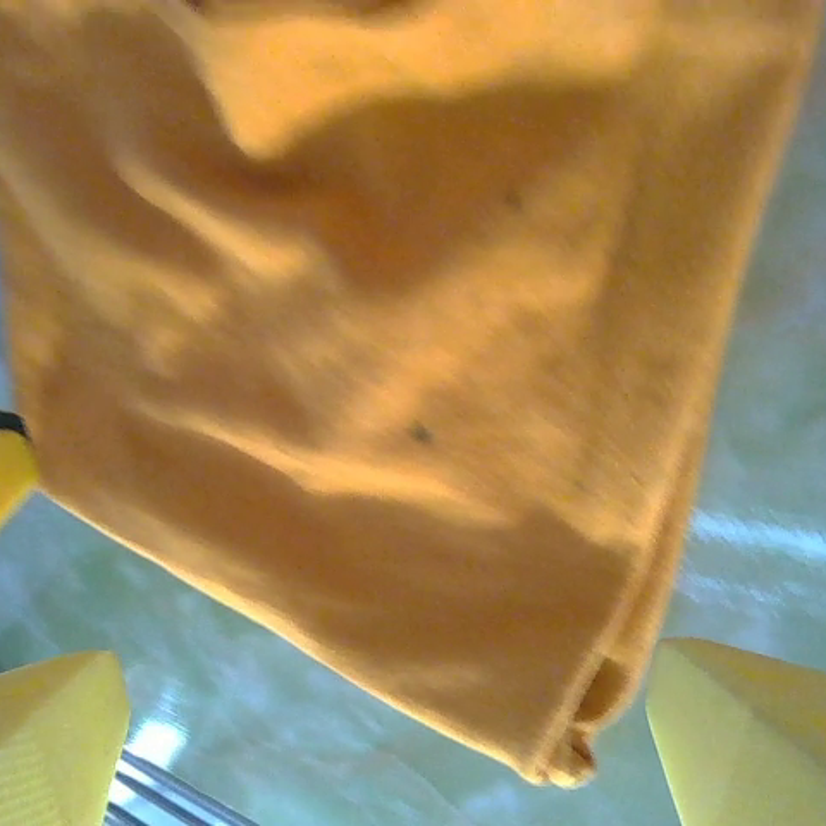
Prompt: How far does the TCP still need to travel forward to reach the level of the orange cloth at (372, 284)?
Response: 78 mm

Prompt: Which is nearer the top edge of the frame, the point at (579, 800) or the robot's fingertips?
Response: the robot's fingertips

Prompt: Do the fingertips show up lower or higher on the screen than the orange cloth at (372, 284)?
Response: lower

